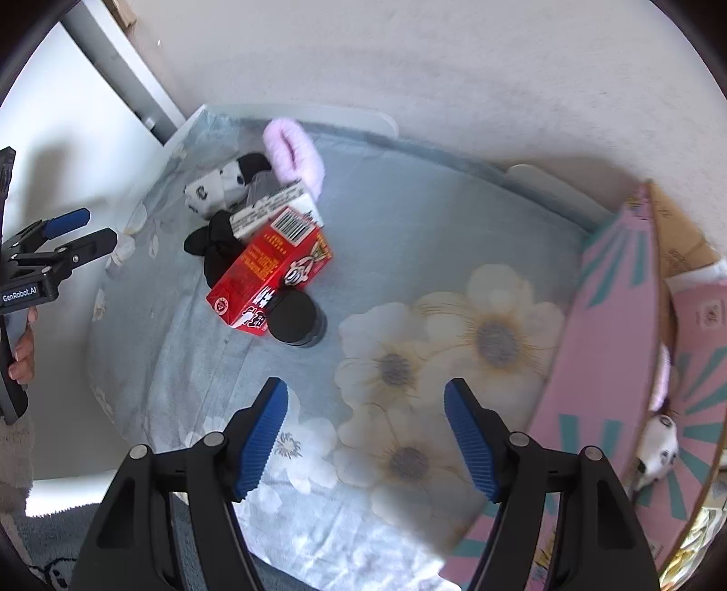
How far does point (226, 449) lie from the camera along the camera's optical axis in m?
0.068

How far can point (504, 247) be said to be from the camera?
214 mm

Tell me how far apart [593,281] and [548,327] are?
0.056m

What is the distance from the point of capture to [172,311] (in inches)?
8.26

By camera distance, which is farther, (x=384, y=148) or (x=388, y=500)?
(x=384, y=148)

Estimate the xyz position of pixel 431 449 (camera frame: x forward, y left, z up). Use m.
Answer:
(0.179, -0.052, -0.103)

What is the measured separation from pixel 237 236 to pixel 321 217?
0.071 m

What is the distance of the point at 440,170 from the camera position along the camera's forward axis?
9.28 inches

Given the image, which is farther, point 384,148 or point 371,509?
point 384,148

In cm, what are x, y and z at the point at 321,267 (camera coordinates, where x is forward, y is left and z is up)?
(21.3, 3.0, 3.1)

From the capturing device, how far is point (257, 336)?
20.3 cm

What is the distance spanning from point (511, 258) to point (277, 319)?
0.636ft

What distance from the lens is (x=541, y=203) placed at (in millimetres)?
220

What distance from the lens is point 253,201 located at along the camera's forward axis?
228 mm

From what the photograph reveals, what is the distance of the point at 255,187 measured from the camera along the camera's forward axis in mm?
232

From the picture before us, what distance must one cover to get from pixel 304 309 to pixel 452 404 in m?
0.118

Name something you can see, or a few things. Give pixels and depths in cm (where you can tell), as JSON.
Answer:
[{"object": "pink cardboard box", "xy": [604, 313]}, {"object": "black jar", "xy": [298, 318], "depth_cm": 18.6}, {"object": "black scrunchie", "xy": [216, 247], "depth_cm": 20.5}, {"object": "red carton", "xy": [272, 272], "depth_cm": 17.4}, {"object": "pink fluffy roll", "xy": [293, 152], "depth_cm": 20.4}, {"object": "panda-print sock", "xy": [218, 183], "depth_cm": 23.2}]
